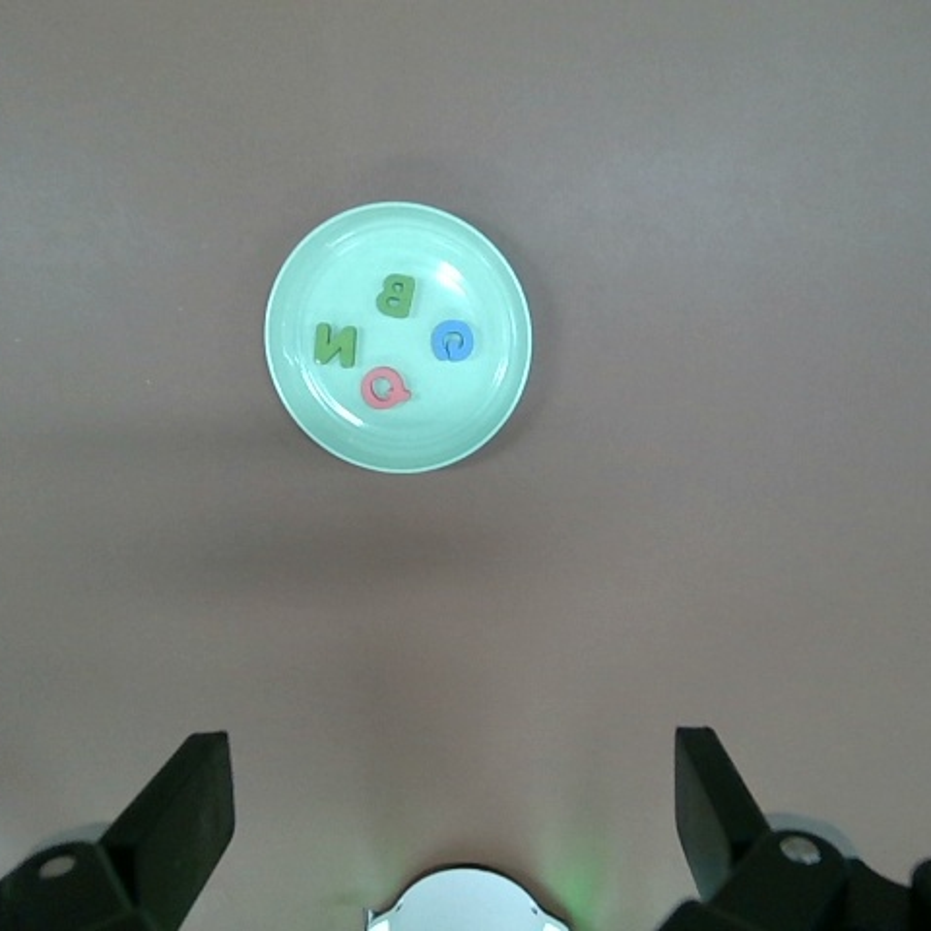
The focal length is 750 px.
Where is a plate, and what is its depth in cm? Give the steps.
Location: (396, 315)
Edges: (398, 204), (398, 472)
Span in the image = 472 - 204 = 268 px
Actual span ~ 19.8 cm
Depth = focal length * actual span / span in the image = 750 * 19.8 / 268 = 55.4 cm
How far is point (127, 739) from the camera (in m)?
0.668
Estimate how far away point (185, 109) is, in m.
0.550
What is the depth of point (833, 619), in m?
0.618
